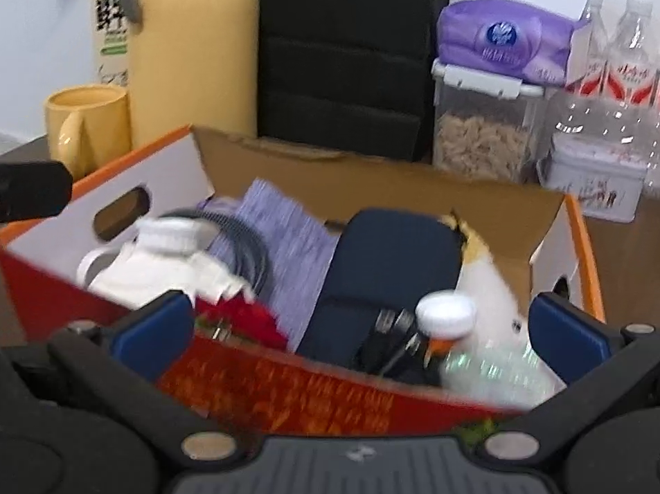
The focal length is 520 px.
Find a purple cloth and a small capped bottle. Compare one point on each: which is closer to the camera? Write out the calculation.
Purple cloth: at (284, 241), depth ≈ 34.7 cm
Small capped bottle: at (449, 314), depth ≈ 23.8 cm
Comparison: 23.8 < 34.7
Closer: small capped bottle
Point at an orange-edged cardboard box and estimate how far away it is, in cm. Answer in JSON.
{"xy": [586, 248], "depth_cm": 29.3}
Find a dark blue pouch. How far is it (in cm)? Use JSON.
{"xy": [390, 263], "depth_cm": 27.7}
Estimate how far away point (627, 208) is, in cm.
49.0
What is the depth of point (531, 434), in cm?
5.8
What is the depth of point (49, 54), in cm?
84.9
